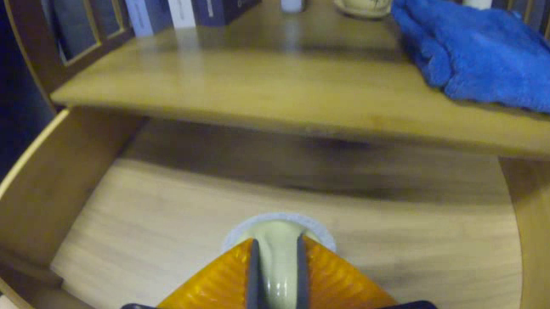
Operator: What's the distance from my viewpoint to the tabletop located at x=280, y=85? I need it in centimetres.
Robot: 21 centimetres
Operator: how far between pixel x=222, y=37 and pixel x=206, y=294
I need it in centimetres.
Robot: 30 centimetres
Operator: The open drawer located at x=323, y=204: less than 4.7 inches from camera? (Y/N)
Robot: N
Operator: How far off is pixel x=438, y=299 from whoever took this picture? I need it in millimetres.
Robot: 175 millimetres
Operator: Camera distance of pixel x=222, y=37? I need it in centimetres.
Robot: 29 centimetres
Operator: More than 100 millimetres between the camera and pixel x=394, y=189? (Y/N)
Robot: Y
